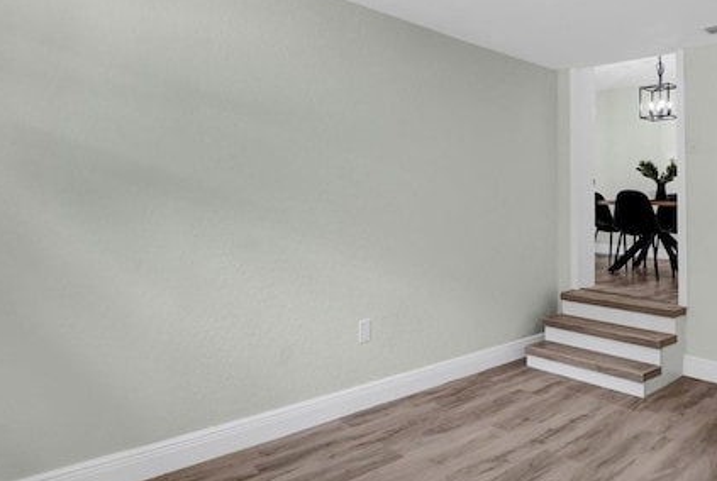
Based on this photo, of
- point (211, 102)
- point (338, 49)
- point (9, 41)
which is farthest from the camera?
point (338, 49)

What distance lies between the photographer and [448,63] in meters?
3.45

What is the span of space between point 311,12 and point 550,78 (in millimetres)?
2381

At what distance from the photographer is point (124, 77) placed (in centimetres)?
219

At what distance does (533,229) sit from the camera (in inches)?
162

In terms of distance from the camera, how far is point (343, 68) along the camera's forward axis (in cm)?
288

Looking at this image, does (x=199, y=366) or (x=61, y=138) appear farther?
(x=199, y=366)

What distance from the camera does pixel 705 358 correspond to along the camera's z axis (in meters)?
3.59

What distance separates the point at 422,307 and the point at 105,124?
2106 mm

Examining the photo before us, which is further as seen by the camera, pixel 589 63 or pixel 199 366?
pixel 589 63

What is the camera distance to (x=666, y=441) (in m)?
2.70

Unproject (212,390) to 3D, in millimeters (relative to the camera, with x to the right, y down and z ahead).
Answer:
(-675, 690, 2499)

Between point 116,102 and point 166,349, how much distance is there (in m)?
1.08

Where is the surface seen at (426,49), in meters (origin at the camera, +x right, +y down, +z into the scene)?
(0.44, -1.24, 3.31)

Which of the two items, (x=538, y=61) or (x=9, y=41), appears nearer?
(x=9, y=41)

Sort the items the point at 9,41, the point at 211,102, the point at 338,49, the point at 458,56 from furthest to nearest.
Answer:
1. the point at 458,56
2. the point at 338,49
3. the point at 211,102
4. the point at 9,41

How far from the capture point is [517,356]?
402 cm

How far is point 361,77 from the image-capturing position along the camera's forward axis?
2.97 meters

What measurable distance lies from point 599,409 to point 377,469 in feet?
4.89

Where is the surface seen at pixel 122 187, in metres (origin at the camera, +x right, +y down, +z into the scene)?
(-0.98, -0.23, 2.20)

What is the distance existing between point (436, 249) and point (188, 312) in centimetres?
167

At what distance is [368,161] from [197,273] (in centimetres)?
118

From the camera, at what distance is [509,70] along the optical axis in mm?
3886
